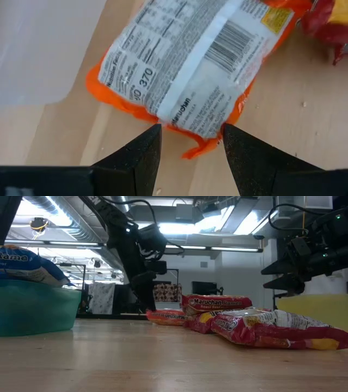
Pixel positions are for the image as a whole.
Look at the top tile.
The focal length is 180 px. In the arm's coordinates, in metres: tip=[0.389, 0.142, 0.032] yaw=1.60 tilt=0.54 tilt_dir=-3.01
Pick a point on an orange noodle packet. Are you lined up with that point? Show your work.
Orange noodle packet: at (190, 65)
Spot straight below the gripper: (191, 130)
Offset right in the image ≈ 0.000 m
Offset up in the image ≈ 0.039 m
Image right, in the arm's axes = (cos(yaw), sin(yaw)) = (cos(1.60), sin(1.60)) = (-0.029, 1.000)
Image up, in the arm's axes = (-sin(yaw), cos(yaw)) = (-1.000, -0.029)
Move = offset right · image right + offset up · image up = 0.000 · (-0.029, 1.000) + 0.039 · (-1.000, -0.029) = (-0.039, -0.001) m
New position = tip + move = (0.389, 0.142) + (-0.039, -0.001) = (0.350, 0.141) m
Length of the move = √((-0.039)² + (-0.001)²) = 0.039 m
Lined up (within 0.02 m)? 0.039 ≥ 0.02, so no
